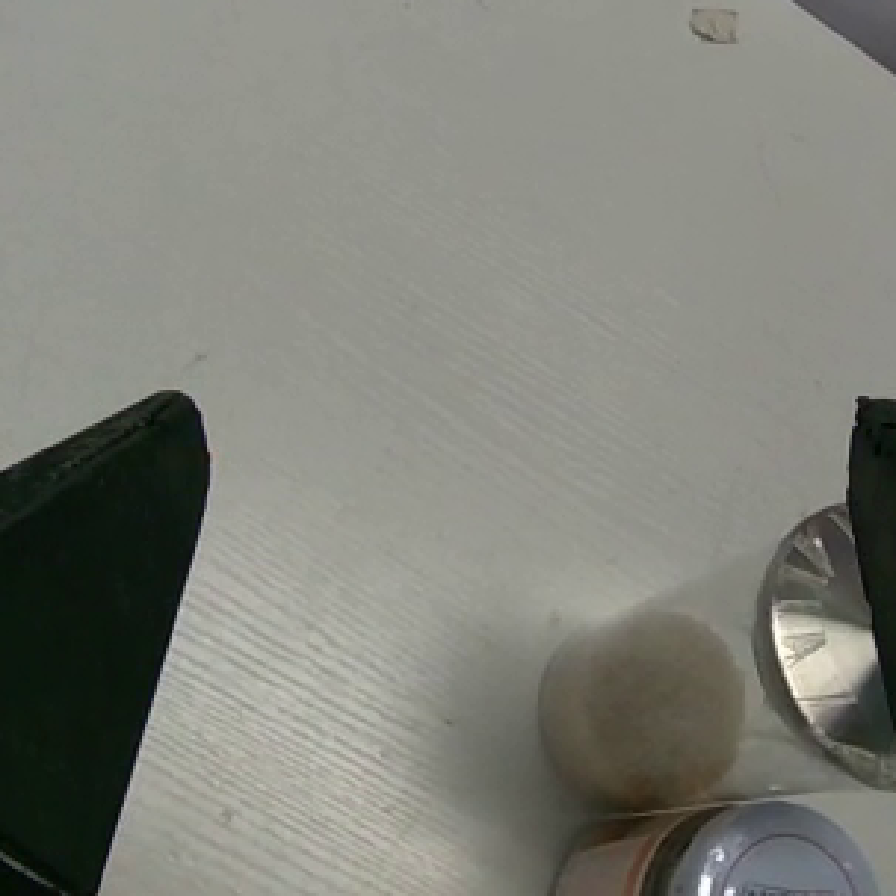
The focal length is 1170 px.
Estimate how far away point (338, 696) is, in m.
0.37
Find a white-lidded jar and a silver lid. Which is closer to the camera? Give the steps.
White-lidded jar: pixel (752, 894), depth ≈ 29.9 cm
Silver lid: pixel (817, 663), depth ≈ 27.0 cm
Depths: 27.0 < 29.9
Closer to the camera: silver lid
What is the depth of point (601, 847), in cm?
35.6
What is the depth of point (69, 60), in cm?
43.1
